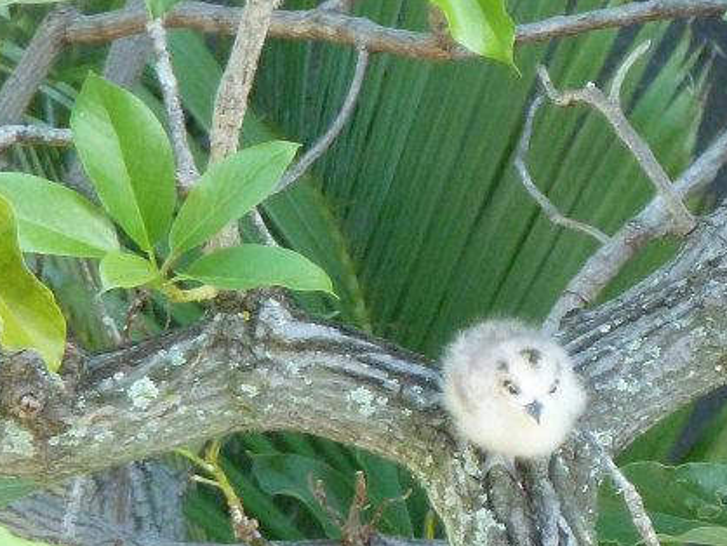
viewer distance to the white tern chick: 1.5 meters.
